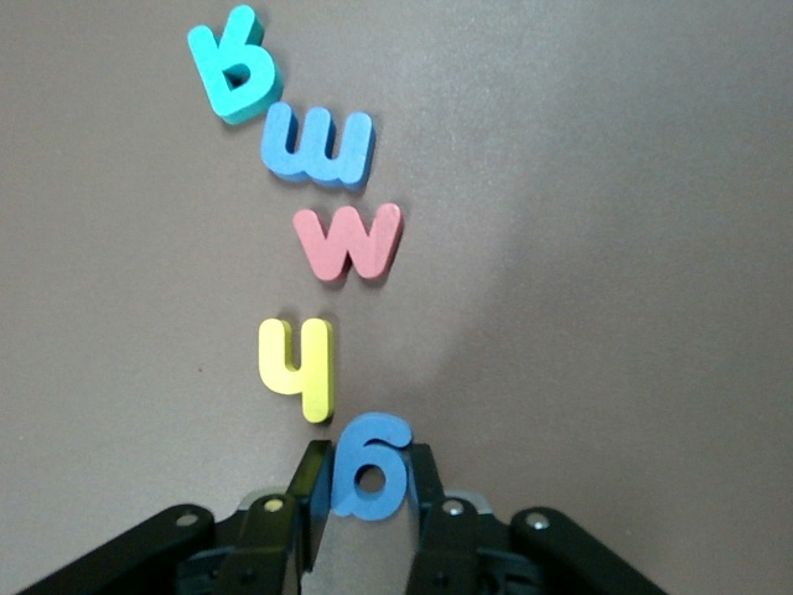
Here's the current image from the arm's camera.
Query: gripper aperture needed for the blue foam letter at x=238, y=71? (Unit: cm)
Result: I'd say 2.5 centimetres.
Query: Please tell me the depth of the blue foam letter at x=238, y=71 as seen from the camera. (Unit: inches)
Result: I'd say 6.6 inches.
